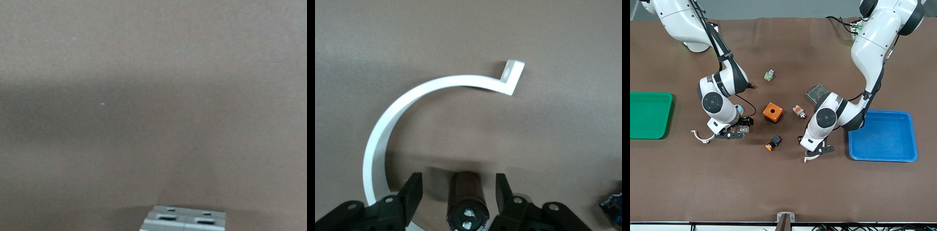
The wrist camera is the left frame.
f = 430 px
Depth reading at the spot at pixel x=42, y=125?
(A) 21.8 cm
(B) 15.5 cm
(A)

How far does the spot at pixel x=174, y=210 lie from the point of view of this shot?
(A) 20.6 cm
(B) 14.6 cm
(A)

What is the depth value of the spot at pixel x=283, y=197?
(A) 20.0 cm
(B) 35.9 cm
(A)

